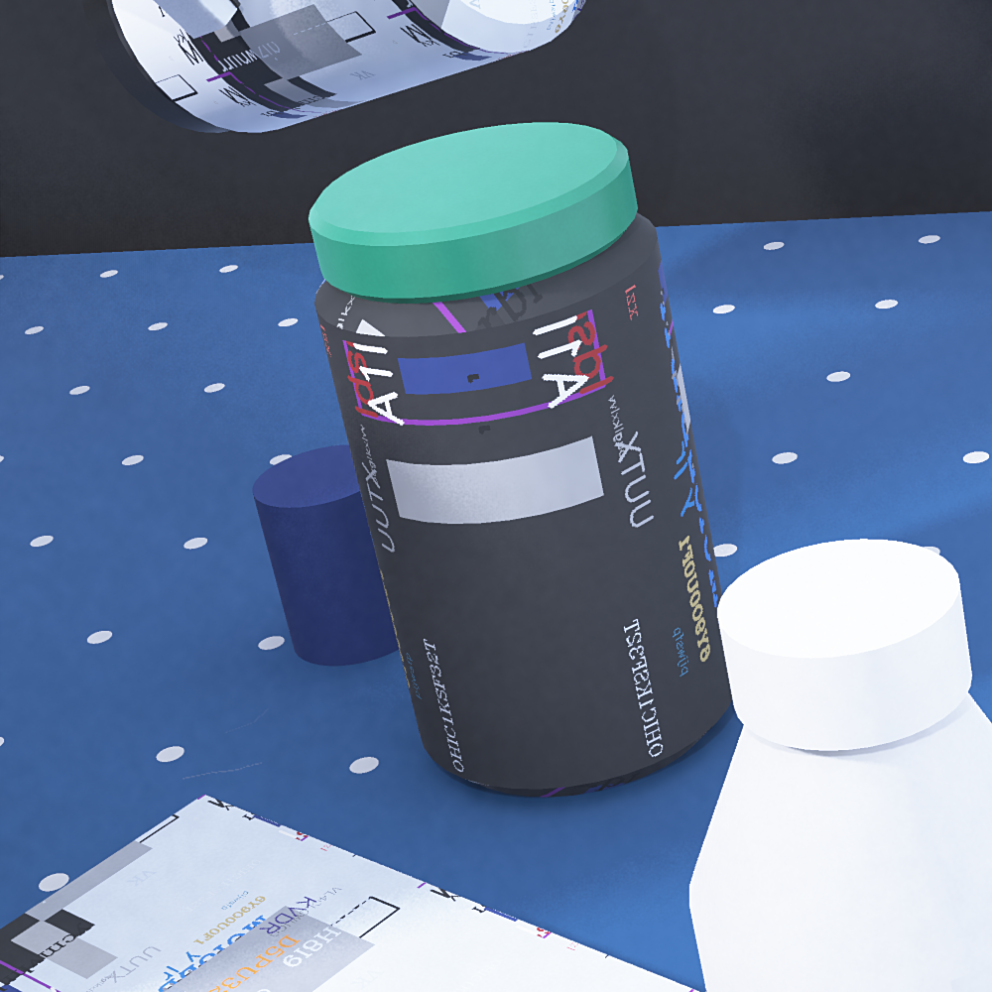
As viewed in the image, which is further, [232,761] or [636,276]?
[232,761]

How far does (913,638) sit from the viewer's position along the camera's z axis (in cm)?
29.8

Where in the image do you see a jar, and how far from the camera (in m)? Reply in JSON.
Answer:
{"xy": [525, 454], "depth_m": 0.498}

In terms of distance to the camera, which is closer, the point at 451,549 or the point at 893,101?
the point at 451,549

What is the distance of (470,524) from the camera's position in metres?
0.506

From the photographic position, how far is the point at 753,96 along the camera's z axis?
2.795 feet

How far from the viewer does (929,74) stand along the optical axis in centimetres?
82.4

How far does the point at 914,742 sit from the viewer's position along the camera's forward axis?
1.002ft

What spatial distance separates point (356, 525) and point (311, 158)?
36.1cm

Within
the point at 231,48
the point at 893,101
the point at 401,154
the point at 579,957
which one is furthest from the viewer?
the point at 893,101

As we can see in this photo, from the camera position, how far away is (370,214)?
0.500 m

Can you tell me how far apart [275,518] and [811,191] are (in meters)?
0.325

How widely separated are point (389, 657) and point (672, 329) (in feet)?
0.440

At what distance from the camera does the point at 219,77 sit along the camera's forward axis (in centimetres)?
67.8

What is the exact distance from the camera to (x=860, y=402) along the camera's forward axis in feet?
2.273

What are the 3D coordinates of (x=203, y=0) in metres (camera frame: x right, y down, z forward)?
(-0.075, -0.127, 0.640)

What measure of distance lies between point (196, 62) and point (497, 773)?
0.241m

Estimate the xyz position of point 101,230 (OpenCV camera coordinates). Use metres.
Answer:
(-0.155, -0.104, 0.987)
